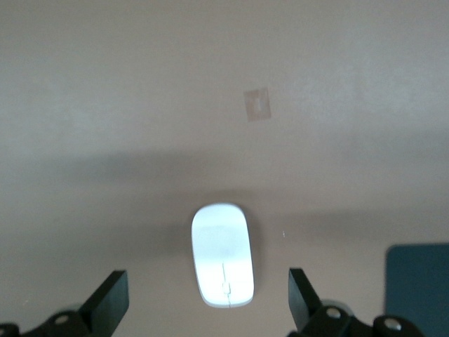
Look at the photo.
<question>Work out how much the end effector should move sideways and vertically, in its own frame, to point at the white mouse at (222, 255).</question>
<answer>6 millimeters to the right, 34 millimeters down</answer>
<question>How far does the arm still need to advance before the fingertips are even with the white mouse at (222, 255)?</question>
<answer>113 millimeters</answer>
